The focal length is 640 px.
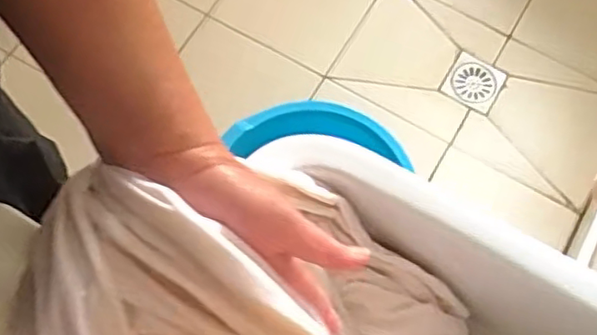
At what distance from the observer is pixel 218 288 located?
35.3 centimetres

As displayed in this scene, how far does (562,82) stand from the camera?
1357 millimetres

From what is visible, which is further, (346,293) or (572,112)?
(572,112)

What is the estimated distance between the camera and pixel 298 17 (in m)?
1.517

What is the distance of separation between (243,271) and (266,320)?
0.110ft

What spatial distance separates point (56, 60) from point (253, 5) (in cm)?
124.6

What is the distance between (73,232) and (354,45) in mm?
1185

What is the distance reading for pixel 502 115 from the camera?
1434 mm

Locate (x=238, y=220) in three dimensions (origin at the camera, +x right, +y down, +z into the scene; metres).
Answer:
(-0.033, 0.029, 0.356)

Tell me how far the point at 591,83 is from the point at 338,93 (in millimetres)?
537

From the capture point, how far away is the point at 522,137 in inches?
55.74

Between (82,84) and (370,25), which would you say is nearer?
(82,84)

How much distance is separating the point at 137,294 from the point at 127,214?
4.5 cm

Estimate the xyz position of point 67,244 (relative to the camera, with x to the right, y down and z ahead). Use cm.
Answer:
(-12.3, 4.1, 35.0)

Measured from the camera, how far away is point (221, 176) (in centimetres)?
35.5

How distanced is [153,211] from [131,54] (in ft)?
0.266

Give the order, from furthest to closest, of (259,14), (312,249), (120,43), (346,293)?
(259,14) → (346,293) → (312,249) → (120,43)

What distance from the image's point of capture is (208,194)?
35.3cm

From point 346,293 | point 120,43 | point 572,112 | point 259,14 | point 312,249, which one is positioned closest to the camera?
point 120,43

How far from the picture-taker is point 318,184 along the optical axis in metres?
0.489

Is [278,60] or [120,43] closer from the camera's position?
[120,43]

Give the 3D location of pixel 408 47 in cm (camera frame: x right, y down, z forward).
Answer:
(24.4, -26.6, 143.1)

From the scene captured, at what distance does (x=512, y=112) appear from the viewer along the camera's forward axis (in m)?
1.419
